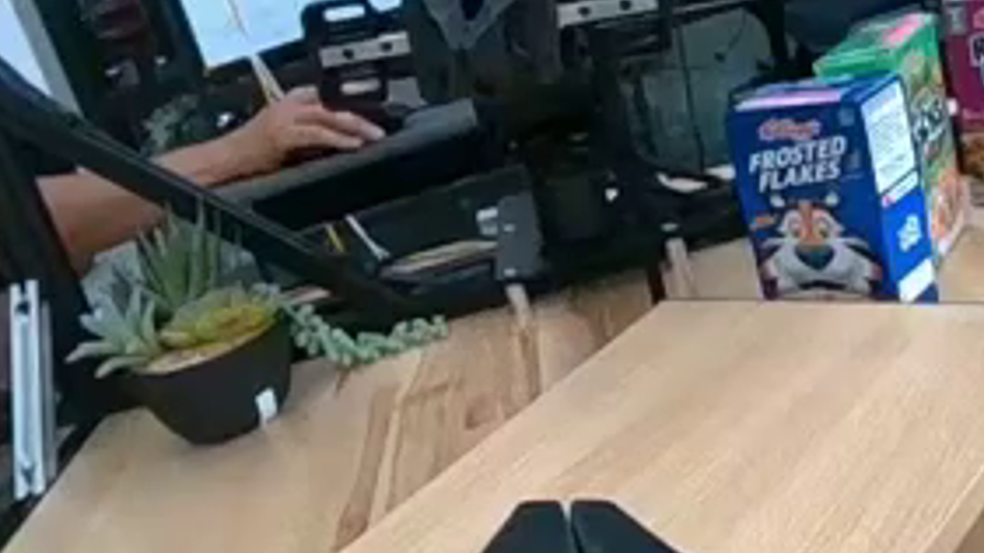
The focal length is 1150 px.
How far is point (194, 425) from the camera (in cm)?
68.0
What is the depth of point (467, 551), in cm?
39.7
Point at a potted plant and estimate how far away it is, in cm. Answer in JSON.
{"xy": [194, 330], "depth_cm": 67.5}
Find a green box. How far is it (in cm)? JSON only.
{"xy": [887, 47], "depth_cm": 52.7}
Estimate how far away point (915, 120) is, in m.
0.538
